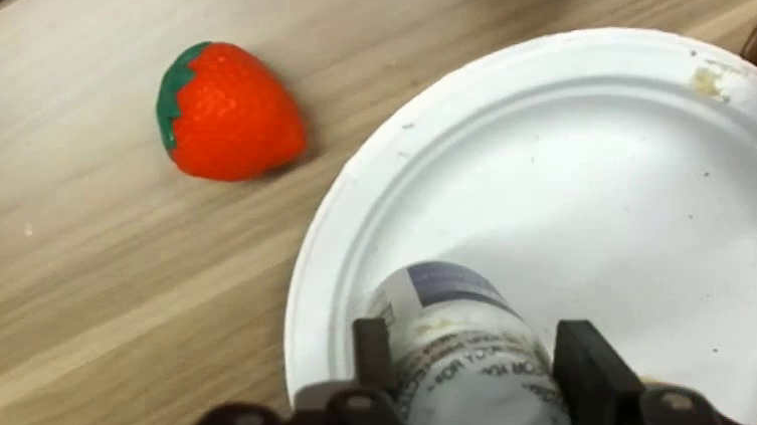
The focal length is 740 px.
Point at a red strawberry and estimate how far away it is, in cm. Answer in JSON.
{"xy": [239, 116], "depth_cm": 23.0}
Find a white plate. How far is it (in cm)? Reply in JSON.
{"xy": [650, 221], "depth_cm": 27.6}
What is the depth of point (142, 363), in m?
0.292
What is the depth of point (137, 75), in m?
0.267
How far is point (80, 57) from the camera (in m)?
0.266
